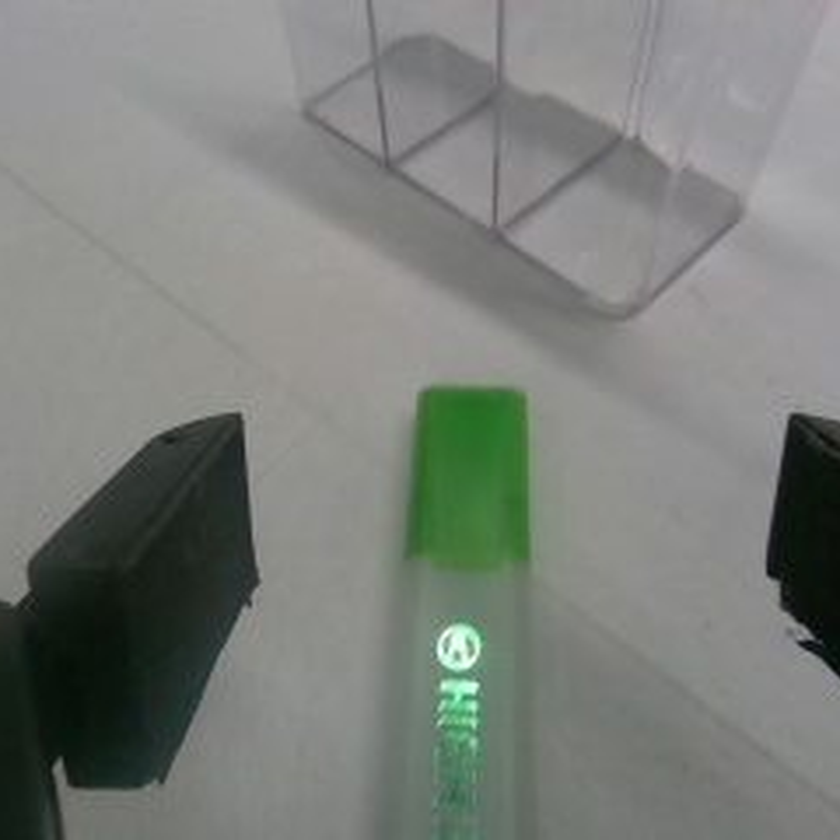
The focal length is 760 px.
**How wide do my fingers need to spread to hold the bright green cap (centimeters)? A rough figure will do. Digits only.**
2

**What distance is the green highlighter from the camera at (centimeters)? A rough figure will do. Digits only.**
13

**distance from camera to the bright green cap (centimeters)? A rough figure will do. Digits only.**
15

